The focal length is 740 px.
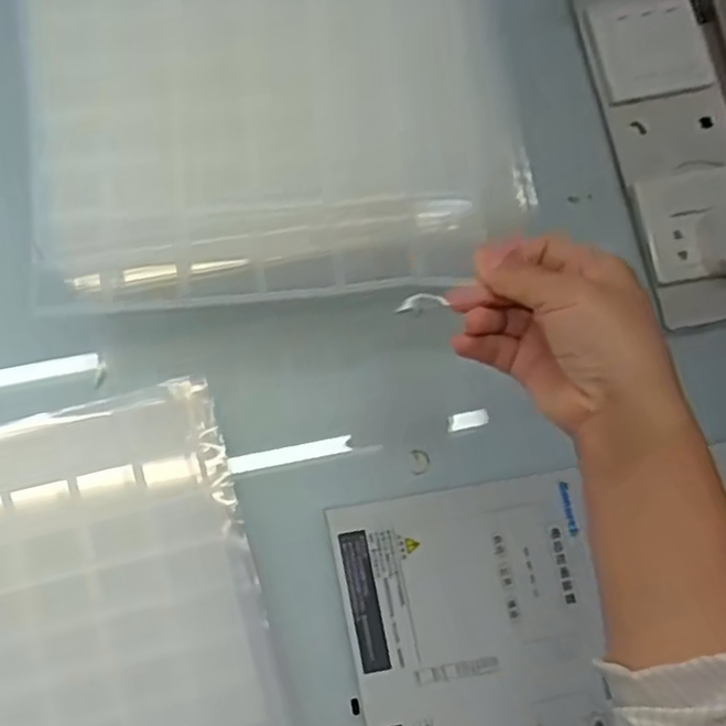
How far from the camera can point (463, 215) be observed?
43.2 cm

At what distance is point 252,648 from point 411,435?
0.32 meters

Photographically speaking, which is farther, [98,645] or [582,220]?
[582,220]

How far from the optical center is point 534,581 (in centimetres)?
53.3

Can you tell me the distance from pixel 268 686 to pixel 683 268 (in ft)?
1.50

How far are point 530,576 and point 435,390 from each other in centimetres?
21.7

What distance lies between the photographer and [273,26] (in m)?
0.49

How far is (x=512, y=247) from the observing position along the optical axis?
44.5 centimetres

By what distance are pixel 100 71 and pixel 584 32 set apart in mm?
417

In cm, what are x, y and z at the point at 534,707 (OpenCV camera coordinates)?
(11.6, 24.4, 50.9)

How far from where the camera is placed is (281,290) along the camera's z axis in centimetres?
41.4

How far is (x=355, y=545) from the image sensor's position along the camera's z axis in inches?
20.27

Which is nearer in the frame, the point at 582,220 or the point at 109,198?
the point at 109,198

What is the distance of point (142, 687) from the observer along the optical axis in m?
0.41

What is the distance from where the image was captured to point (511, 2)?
70.1cm

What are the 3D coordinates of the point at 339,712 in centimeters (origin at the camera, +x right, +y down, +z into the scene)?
(-1.8, 24.4, 48.4)

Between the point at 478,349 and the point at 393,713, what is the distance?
0.838 feet

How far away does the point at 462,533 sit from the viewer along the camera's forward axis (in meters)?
0.53

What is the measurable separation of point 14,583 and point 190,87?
32.1 centimetres

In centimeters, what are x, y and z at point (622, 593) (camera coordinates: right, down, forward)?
(12.1, 11.5, 36.8)
